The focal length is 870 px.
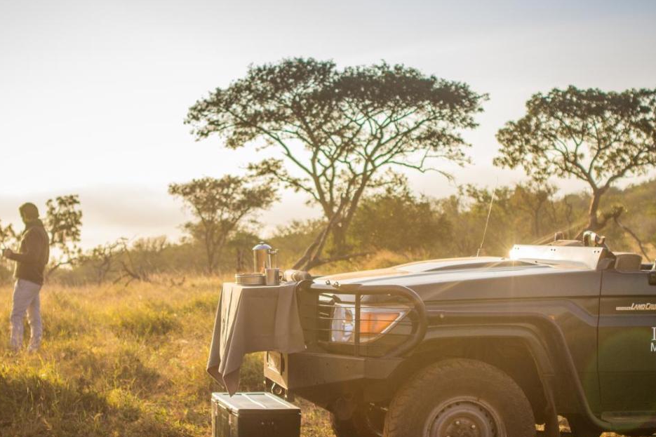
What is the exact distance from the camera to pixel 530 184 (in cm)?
3253

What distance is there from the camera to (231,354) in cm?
489

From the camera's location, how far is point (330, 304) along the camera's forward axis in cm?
483

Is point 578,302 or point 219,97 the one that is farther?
point 219,97

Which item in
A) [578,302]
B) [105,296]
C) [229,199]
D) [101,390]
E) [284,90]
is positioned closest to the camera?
[578,302]

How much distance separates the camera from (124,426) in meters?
6.66

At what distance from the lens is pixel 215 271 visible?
105ft

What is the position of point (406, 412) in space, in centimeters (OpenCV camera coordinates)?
(41, 101, 451)

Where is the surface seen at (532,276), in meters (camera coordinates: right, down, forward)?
(1.10, 0.31, 4.68)

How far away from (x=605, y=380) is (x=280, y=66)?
24.1 metres

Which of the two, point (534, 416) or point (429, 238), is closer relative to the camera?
point (534, 416)

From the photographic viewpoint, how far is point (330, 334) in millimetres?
4818

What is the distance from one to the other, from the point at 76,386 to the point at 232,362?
9.81ft

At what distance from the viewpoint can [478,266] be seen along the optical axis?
5.31 metres

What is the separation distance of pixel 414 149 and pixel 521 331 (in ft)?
81.7

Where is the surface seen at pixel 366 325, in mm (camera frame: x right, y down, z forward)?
(206, 568, 4635)

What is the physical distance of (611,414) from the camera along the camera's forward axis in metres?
4.74

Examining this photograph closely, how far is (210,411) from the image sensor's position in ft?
24.1

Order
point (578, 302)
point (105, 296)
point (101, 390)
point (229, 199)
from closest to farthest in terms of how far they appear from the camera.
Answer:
point (578, 302), point (101, 390), point (105, 296), point (229, 199)

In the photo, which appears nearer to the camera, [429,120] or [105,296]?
[105,296]

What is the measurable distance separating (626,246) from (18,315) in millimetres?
24234

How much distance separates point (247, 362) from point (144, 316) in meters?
3.81

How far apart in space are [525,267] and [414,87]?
2348 centimetres
